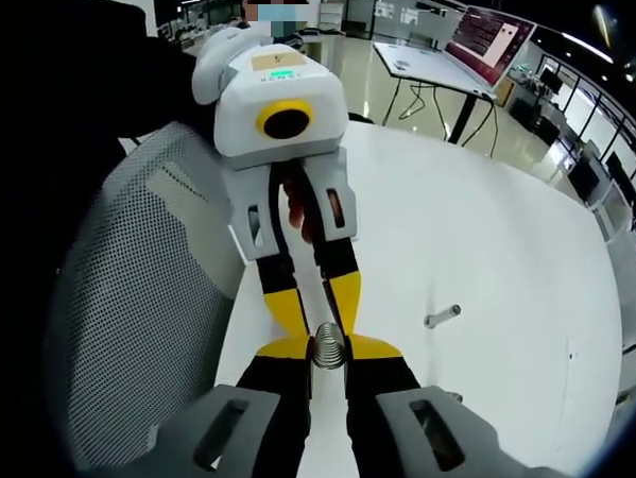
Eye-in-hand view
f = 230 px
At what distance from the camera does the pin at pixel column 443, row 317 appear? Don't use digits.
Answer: Eight inches
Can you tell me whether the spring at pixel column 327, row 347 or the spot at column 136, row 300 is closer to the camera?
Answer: The spring at pixel column 327, row 347
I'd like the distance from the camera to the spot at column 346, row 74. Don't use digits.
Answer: Eighty-six inches
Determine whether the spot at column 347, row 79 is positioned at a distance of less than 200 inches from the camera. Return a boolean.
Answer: True
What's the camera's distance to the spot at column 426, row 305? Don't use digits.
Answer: Nine inches
